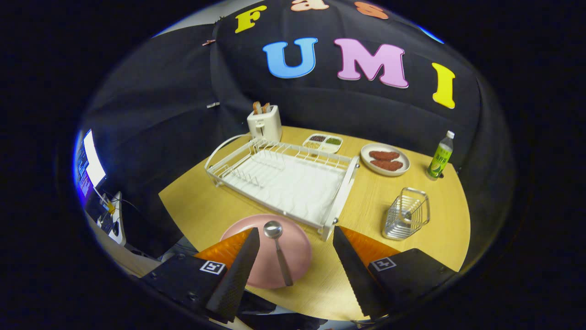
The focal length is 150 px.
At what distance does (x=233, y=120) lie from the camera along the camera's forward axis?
3.149 feet

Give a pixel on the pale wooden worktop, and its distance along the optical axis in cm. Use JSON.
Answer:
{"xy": [219, 206], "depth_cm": 38.8}

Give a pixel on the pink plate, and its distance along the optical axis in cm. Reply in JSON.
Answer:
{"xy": [274, 256], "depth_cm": 25.8}

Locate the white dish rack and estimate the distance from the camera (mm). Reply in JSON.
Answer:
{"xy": [284, 181], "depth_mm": 452}

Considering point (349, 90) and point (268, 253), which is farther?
point (349, 90)

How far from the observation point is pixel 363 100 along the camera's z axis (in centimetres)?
59.5

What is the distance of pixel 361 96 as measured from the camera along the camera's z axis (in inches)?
23.16

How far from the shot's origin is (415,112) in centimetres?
50.2

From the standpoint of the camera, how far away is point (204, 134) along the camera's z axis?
882 mm

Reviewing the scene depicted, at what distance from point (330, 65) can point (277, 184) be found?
669mm

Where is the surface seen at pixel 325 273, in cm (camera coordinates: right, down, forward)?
(5.6, 22.5, 21.9)

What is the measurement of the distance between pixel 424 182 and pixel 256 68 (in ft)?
3.451

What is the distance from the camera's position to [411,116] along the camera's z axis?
0.527 metres

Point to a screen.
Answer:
(91, 165)

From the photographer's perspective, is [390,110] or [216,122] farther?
[216,122]

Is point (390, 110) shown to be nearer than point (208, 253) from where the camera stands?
No

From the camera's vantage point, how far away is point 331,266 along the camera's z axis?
22.9 cm

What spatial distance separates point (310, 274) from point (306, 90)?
84.8 centimetres

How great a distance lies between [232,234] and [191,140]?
0.873 m

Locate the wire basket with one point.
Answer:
[406,213]

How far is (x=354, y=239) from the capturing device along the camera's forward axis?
0.112 m

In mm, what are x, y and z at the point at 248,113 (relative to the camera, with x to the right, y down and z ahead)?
(-324, -447, 914)
